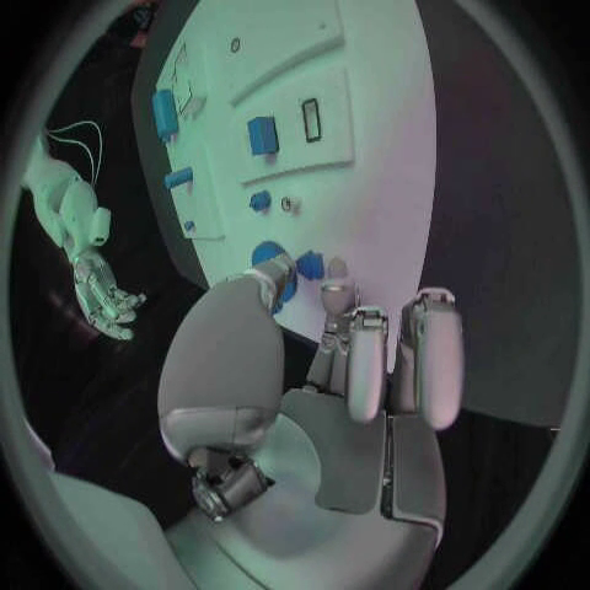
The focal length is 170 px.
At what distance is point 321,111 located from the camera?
0.270ft

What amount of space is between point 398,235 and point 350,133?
0.064 metres

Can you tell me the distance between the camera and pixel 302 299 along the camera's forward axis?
0.610 ft

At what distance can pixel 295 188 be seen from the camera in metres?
0.129

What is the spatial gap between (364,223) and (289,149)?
0.235ft

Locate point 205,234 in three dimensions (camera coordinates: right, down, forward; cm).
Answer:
(-14.0, -7.6, 22.6)

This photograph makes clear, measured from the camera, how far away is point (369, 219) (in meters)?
0.110

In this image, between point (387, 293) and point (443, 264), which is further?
point (387, 293)

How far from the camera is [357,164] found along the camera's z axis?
9.6 centimetres

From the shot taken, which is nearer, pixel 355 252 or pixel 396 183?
pixel 396 183

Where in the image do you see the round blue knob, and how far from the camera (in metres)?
(266, 251), 0.167 metres

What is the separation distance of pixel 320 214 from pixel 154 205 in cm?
58.3

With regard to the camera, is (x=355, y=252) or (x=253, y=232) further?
(x=253, y=232)

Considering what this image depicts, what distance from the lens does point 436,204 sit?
0.257 ft

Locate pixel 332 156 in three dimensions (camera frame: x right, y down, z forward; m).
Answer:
(0.023, -0.074, 0.095)

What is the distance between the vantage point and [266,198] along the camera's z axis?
0.142 m

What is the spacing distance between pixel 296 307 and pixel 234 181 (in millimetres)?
138

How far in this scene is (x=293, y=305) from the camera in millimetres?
200
